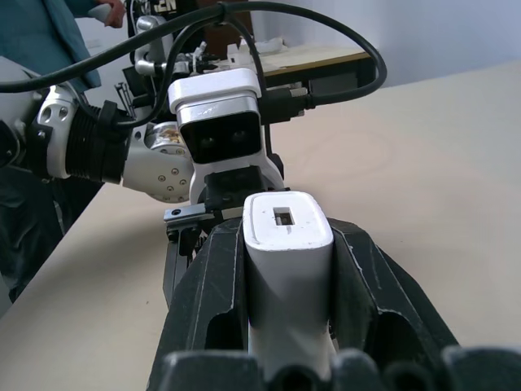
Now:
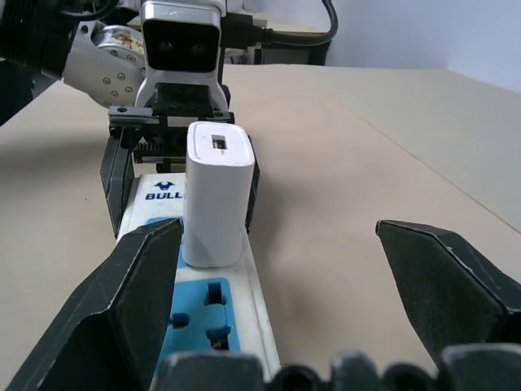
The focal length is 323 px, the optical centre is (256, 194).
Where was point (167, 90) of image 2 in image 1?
[217, 180]
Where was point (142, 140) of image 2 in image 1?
[202, 234]
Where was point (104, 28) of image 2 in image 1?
[154, 127]
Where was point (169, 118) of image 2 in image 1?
[224, 211]
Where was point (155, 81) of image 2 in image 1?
[203, 174]
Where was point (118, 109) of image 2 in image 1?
[172, 212]
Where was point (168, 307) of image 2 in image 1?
on the gripper
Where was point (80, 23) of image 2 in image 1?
[134, 129]
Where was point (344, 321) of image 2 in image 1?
out of view
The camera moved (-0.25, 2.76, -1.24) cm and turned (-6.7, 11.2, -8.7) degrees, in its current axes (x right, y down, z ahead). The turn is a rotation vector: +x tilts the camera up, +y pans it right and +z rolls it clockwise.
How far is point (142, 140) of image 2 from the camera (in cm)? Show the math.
Same point in image 1: (202, 234)
Lens distortion: small
Corrected for the turn = (202, 234) rotated by (6.7, -11.2, 8.7) degrees = (132, 183)
Disparity in y = 183 - 140 = 43 px
Pixels from centre = 183 - 194 = -11 px
Depth = (focal length * move down - pixels from centre * move ahead) / disparity = (323 * 2.76 - (-11) * (-1.24)) / 43 = (891.48 - 13.64) / 43 = 877.84 / 43 = 20.4 cm
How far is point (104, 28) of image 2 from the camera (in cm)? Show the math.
Same point in image 1: (154, 127)
Lens distortion: small
Corrected for the turn = (154, 127) rotated by (6.7, -11.2, 8.7) degrees = (90, 57)
Disparity in y = 57 - 28 = 29 px
Pixels from centre = 57 - 194 = -137 px
Depth = (focal length * move down - pixels from centre * move ahead) / disparity = (323 * 2.76 - (-137) * (-1.24)) / 29 = (891.48 - 169.88) / 29 = 721.6 / 29 = 24.9 cm
